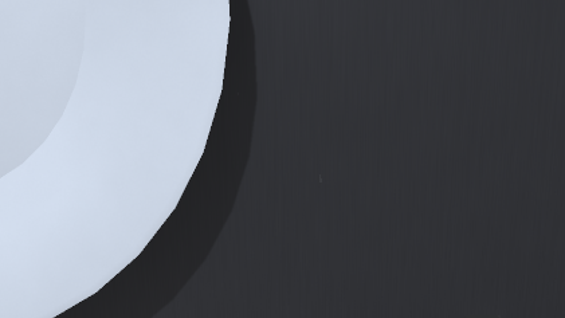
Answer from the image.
What's the range from the camera to the spot at (520,156) in cm? Digits only.
18.8
What's the range from the camera to the spot at (180,66) in cm? Digits only.
17.2
Estimate the camera's range to the plate near (26,113). Give it in cm. Digits only.
19.2
depth of the spot at (368,181)
Give it in cm. Digits only.
19.3
